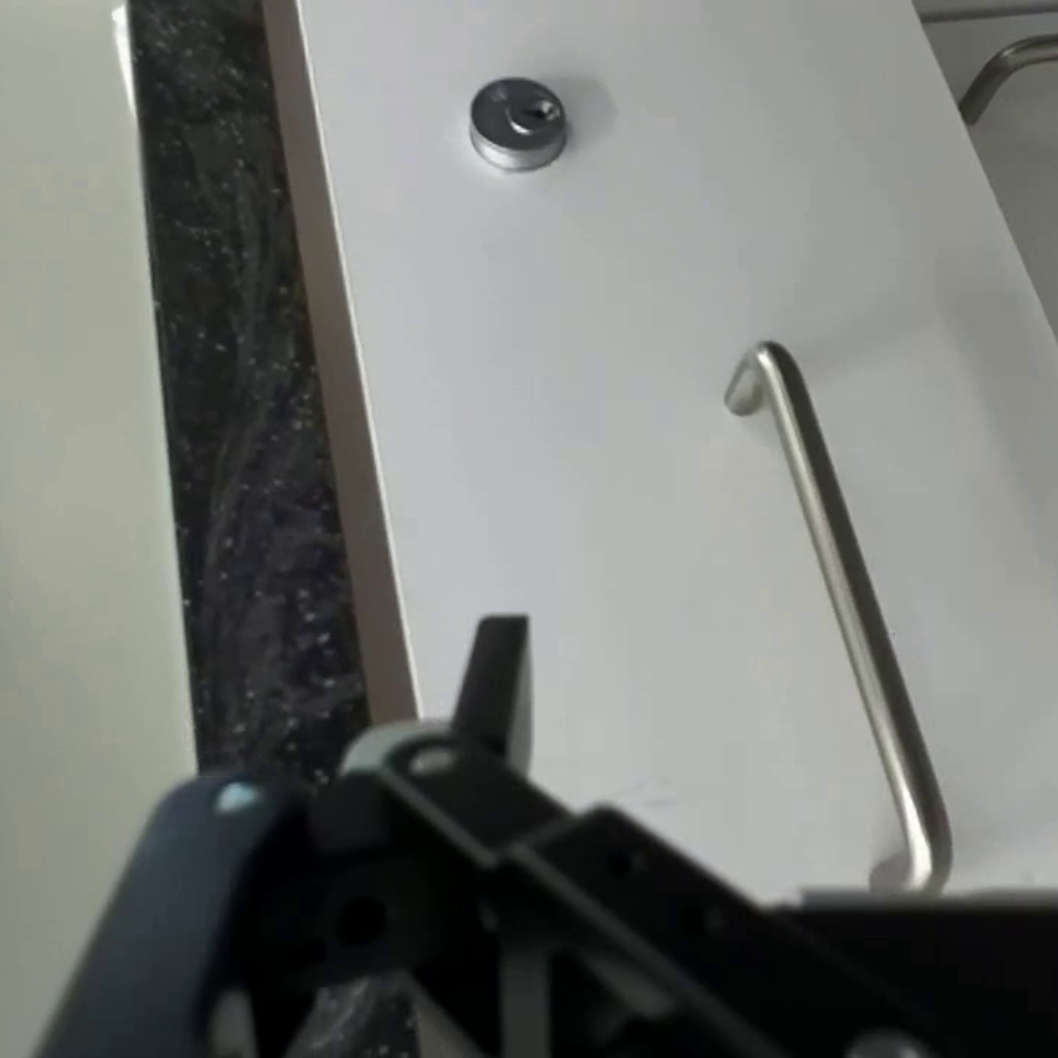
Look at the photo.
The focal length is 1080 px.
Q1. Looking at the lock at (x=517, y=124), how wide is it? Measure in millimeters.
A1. I'd say 22 mm.

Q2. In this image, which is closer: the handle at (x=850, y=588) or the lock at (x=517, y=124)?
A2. The nearer one is the handle.

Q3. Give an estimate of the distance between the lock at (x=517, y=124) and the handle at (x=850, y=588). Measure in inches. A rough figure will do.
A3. Just about 5 in.

